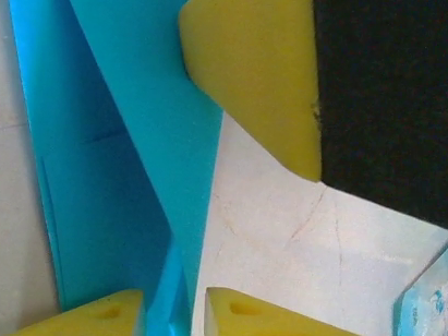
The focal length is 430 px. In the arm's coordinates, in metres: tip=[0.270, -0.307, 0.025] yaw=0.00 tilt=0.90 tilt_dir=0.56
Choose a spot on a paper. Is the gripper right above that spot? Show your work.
Paper: at (134, 53)
Spot straight below the gripper: (150, 300)
Error right in the image ≈ -0.010 m
Error up in the image ≈ 0.055 m
Image right, in the arm's axes = (cos(yaw), sin(yaw)) = (cos(0.00), sin(0.00)) = (1.000, 0.000)
Image up, in the arm's axes = (-sin(yaw), cos(yaw)) = (0.000, 1.000)
Move = error right × image right + error up × image up = -0.010 × (1.000, 0.000) + 0.055 × (0.000, 1.000) = (-0.010, 0.055) m
Goal = tip + move = (0.270, -0.307) + (-0.010, 0.055) = (0.260, -0.252) m
Distance to move = √((-0.010)² + 0.055²) = 0.056 m
Lined up (within 0.02 m)? 0.056 ≥ 0.02, so no
